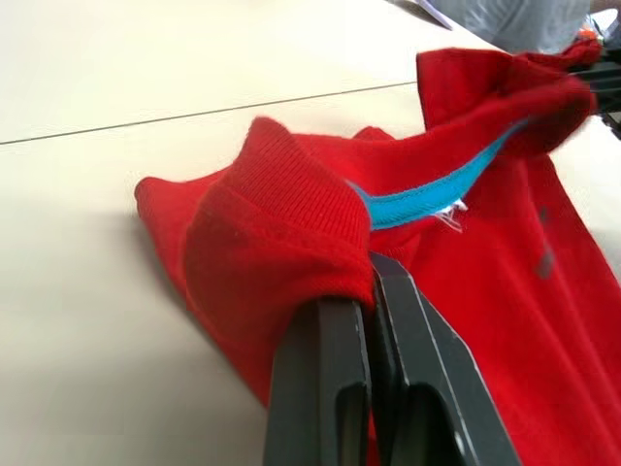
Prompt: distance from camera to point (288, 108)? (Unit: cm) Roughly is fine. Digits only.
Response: 26

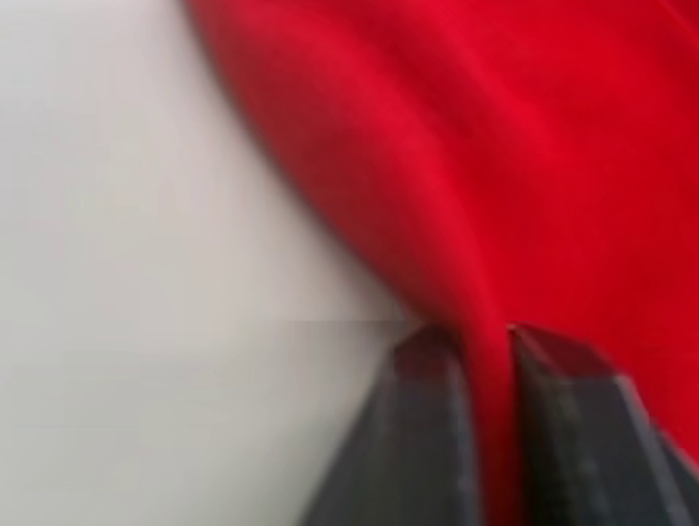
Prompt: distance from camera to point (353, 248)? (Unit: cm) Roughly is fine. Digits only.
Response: 10

